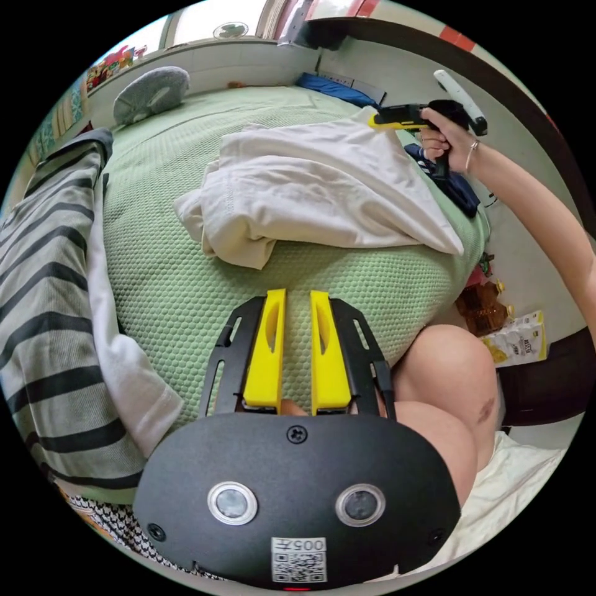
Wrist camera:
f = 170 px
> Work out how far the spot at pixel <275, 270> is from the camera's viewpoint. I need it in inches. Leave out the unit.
7.1
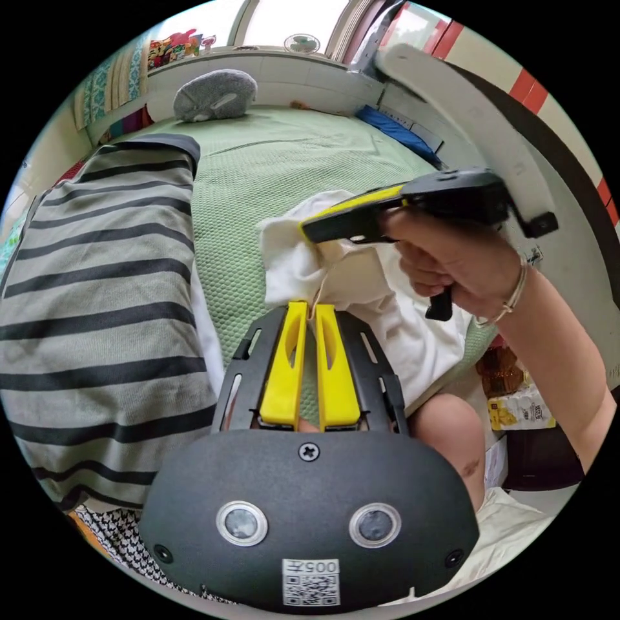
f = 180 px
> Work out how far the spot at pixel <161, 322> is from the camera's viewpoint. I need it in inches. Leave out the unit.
3.7
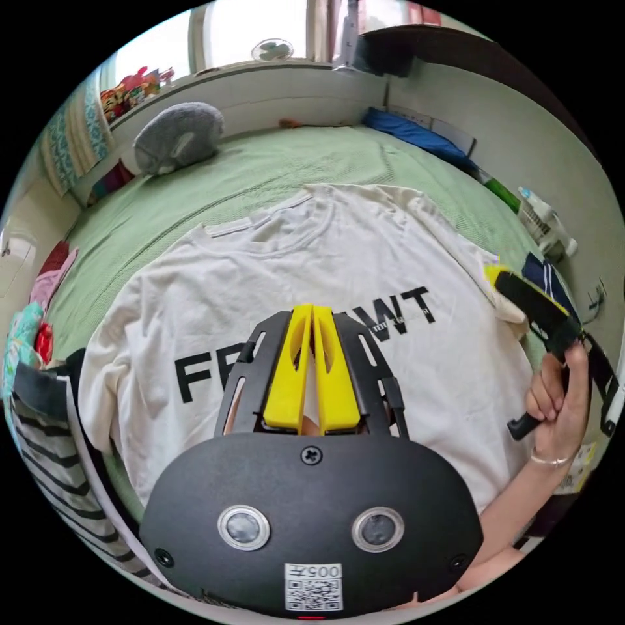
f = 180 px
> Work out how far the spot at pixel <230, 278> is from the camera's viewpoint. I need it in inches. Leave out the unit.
7.8
